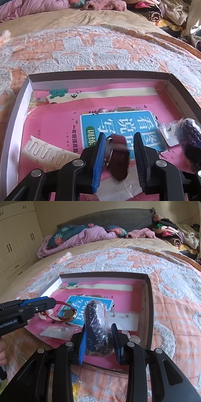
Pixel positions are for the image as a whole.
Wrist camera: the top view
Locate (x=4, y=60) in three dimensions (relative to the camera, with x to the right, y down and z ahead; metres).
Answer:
(-0.297, -0.119, 0.335)

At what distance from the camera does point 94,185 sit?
6.5 cm

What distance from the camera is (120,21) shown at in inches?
31.80

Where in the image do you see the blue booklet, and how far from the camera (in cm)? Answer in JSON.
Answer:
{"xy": [119, 124], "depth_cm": 20.7}

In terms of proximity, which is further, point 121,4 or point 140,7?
point 140,7

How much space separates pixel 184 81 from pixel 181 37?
1.381m

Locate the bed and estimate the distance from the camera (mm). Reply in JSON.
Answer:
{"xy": [97, 50], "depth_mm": 406}

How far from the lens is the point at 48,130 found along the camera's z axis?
19.3 centimetres

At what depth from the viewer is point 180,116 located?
0.768ft

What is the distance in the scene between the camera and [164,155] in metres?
0.173

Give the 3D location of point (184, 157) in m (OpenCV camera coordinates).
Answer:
(0.125, 0.087, 0.170)

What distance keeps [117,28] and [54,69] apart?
0.426 meters

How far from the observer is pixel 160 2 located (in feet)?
4.007

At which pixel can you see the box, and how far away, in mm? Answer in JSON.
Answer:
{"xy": [16, 118], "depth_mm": 174}

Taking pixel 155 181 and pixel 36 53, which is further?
pixel 36 53

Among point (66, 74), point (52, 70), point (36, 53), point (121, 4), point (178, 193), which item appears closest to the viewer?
point (178, 193)

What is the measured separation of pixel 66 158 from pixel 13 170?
0.081 m

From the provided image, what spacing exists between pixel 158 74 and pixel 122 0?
1.725 m

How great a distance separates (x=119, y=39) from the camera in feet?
1.656

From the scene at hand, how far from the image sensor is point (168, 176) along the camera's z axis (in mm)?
60
